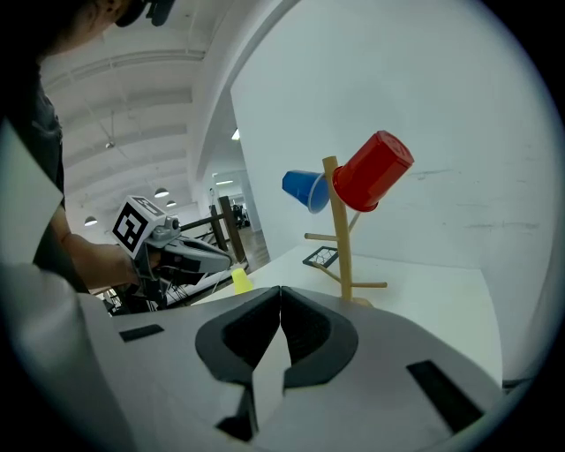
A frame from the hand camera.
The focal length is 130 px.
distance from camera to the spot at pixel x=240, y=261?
224 centimetres
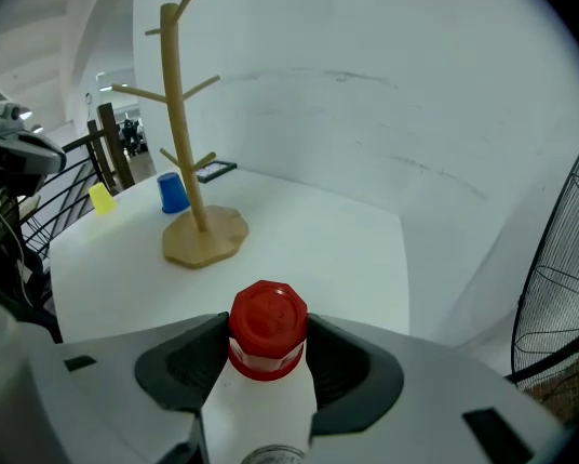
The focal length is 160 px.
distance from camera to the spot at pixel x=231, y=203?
36 centimetres
